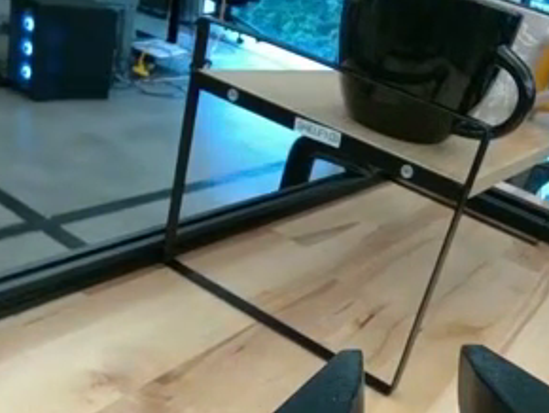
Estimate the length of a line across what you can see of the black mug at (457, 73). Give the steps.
Actual size ≈ 11.8 cm
Edge pixels: (341, 39), (535, 97)
Apparent size = √((535 − 341)² + (97 − 39)²) = 202 px
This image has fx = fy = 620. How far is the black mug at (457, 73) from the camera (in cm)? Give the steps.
Distance from the camera = focal length × actual size ÷ apparent size = 620 × 11.8 ÷ 202 = 36.2 cm
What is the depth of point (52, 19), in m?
3.12
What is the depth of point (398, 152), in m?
0.35
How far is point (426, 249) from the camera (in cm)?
63.2
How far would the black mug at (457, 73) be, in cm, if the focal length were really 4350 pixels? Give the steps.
Distance from the camera = focal length × actual size ÷ apparent size = 4350 × 11.8 ÷ 202 = 254.1 cm
